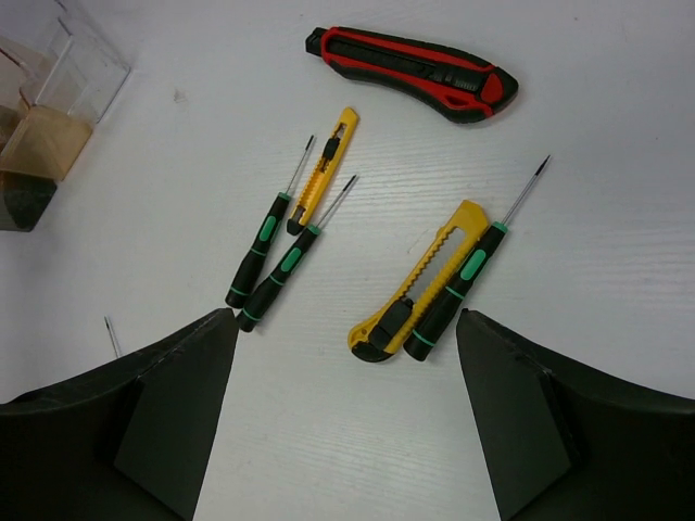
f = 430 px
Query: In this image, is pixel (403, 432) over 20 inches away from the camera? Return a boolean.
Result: false
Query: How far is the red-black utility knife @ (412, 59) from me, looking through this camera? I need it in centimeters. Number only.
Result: 27.7
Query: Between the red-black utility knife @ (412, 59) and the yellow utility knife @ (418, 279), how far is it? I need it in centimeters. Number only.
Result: 14.4
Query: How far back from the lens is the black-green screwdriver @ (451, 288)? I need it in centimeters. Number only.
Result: 26.0
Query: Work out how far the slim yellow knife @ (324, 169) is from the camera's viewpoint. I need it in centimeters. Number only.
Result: 31.7
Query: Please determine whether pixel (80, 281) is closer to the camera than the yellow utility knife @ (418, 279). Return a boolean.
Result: false
